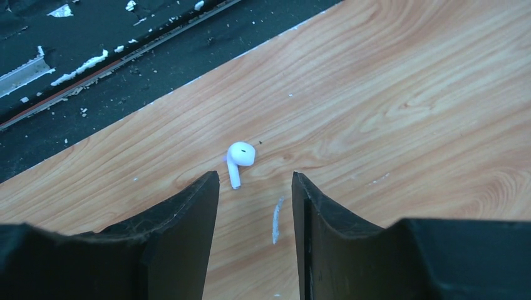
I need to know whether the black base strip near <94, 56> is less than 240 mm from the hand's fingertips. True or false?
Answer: True
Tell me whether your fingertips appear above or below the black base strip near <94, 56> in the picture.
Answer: Below
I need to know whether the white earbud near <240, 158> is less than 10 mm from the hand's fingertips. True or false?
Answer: False
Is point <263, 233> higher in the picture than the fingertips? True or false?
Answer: False
